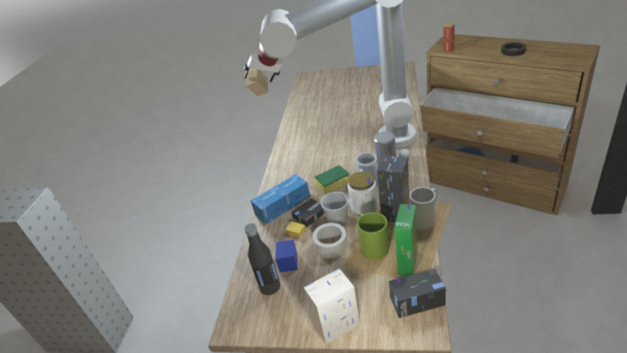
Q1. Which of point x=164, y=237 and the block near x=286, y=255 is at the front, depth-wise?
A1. block near x=286, y=255

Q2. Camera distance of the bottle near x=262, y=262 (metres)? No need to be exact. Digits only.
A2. 1.2

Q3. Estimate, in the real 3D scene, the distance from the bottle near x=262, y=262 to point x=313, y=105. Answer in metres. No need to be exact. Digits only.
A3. 1.1

